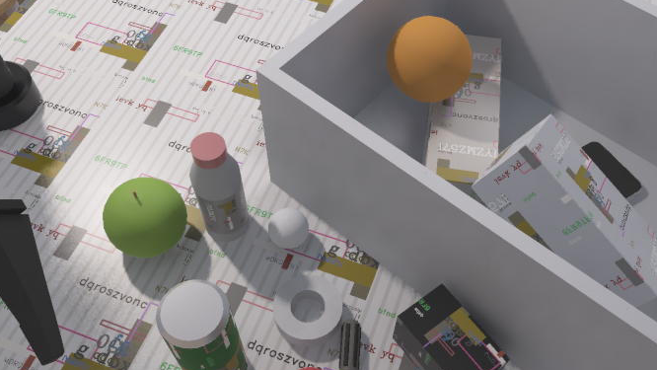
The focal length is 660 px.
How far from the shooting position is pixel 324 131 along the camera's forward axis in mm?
545

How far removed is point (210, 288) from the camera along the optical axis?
485 mm

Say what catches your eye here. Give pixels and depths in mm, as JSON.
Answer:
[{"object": "screwdriver", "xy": [349, 360], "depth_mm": 574}, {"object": "box", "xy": [449, 347], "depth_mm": 542}, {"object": "can", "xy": [203, 336], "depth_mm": 465}]

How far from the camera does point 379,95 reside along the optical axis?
75.9cm

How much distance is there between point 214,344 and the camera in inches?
18.70

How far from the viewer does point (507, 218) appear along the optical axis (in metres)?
0.561

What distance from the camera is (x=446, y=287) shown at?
0.580m

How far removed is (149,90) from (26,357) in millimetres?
323

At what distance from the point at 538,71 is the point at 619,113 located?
98 mm

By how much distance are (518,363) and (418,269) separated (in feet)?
0.396

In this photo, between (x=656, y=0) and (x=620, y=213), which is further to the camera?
(x=656, y=0)

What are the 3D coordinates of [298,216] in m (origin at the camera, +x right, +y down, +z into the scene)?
(-0.029, 0.030, 0.631)

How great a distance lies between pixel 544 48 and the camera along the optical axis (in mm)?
705

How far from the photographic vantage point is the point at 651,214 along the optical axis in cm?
67.1

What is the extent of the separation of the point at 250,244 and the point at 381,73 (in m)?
0.240

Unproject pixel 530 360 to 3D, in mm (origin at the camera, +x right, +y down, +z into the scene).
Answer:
(174, 152, 562)
